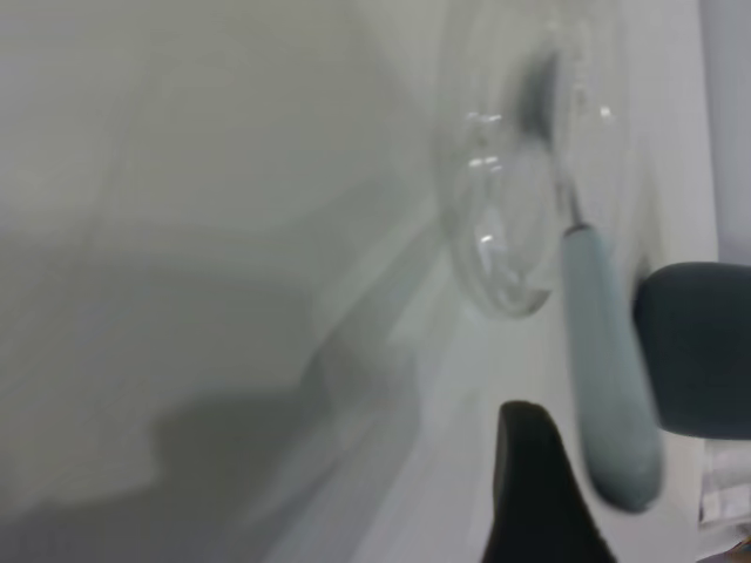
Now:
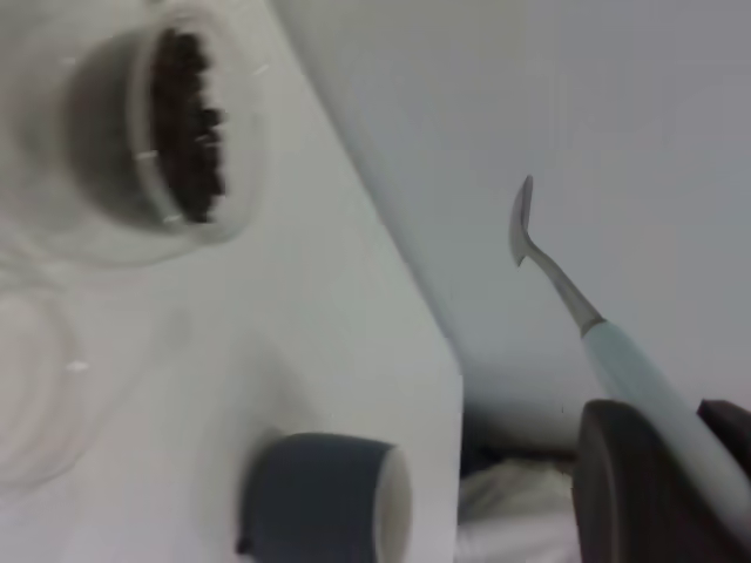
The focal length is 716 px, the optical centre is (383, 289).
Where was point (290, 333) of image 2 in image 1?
[658, 136]
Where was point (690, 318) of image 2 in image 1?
out of view
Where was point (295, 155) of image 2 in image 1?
out of view
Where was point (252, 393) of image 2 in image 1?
[636, 198]
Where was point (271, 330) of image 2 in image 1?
[651, 125]
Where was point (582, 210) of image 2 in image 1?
out of view
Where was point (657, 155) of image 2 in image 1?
out of view
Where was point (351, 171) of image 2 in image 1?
out of view
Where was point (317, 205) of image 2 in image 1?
out of view
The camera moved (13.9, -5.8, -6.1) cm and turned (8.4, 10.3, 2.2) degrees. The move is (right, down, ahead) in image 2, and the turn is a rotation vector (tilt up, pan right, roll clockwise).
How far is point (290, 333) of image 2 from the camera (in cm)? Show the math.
Match in image 1: (658, 136)
Lens distortion: small
With the camera's turn undone = (658, 136) rotated by (-8.4, -10.3, -2.2) degrees = (511, 241)
Shift in x = 511 - 290 = 221 px
Pixels from centre = 511 - 383 = 128 px
Depth = (focal length · move right - pixels from centre · move ahead) / shift = (716 · 13.9 - 128 · (-6.1)) / 221 = (9952.4 - (-780.8)) / 221 = 10733.2 / 221 = 48.6 cm
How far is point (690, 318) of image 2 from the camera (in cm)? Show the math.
Match in image 1: out of view, so can't triangulate
Estimated depth ≈ 83.8 cm
